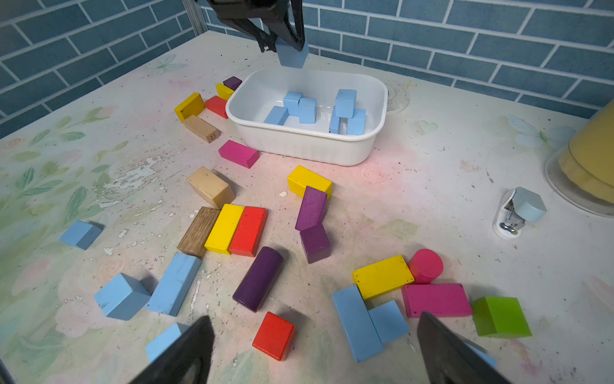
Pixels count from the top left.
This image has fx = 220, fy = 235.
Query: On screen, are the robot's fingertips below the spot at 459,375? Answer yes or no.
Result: No
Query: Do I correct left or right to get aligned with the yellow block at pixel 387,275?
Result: Right
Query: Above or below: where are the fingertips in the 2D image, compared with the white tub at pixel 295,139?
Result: Below
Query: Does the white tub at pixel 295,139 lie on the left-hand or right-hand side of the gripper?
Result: Left
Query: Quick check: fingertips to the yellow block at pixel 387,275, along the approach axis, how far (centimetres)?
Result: Approx. 11.5 centimetres
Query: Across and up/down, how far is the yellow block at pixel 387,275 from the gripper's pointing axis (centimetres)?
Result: 8.2 centimetres to the right, then 8.7 centimetres down
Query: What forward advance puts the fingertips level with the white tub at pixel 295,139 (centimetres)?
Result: Approx. 26.1 centimetres
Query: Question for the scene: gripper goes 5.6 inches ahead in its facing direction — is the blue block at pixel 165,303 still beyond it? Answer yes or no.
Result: No
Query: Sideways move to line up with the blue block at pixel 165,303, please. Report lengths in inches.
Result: 6.1 inches to the left
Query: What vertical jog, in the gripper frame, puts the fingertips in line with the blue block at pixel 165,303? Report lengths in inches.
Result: 4.2 inches down
